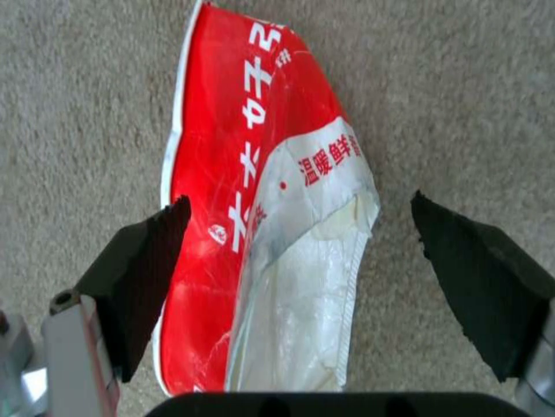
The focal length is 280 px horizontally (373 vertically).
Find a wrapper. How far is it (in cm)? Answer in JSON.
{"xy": [261, 232], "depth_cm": 7.9}
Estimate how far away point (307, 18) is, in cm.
13.0
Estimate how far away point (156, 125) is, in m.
0.163
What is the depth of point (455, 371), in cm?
12.9
